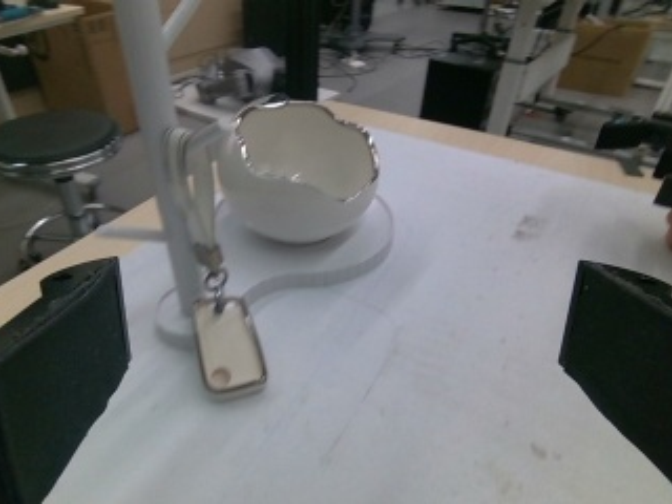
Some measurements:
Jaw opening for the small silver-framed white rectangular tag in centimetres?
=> 4.0 cm
